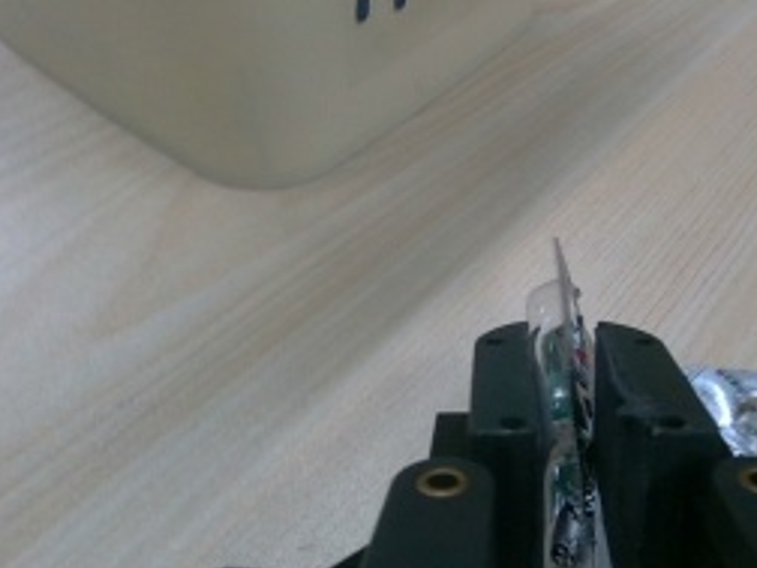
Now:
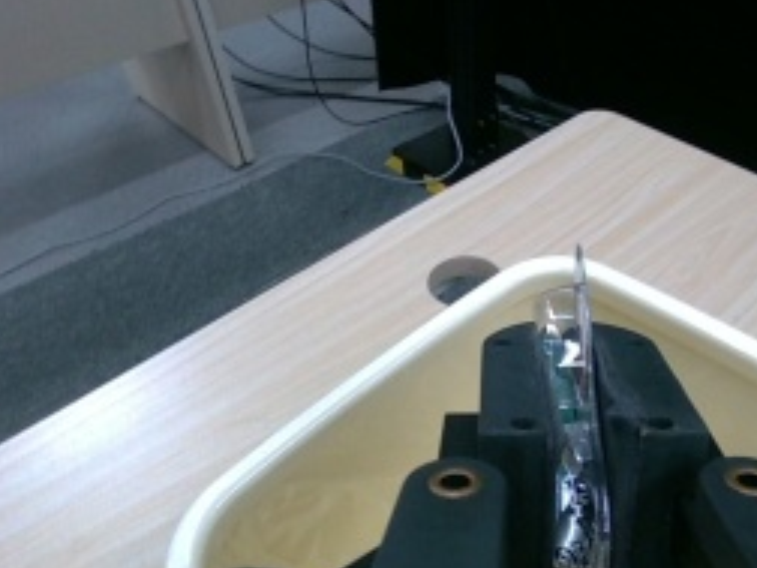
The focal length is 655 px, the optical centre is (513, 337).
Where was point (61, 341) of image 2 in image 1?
out of view
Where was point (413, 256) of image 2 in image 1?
out of view
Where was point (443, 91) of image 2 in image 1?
out of view
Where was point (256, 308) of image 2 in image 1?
out of view
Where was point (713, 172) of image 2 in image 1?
out of view
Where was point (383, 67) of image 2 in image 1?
out of view
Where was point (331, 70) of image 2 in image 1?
out of view
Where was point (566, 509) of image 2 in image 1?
moved
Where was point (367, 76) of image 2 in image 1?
out of view
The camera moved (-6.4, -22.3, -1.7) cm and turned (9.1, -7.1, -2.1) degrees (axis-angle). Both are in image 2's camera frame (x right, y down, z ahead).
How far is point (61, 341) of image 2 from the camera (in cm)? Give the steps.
Match in image 1: out of view, so can't triangulate
Depth by eye ≈ 124.6 cm
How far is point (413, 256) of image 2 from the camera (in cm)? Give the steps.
Match in image 1: out of view, so can't triangulate
Depth by eye ≈ 44.4 cm
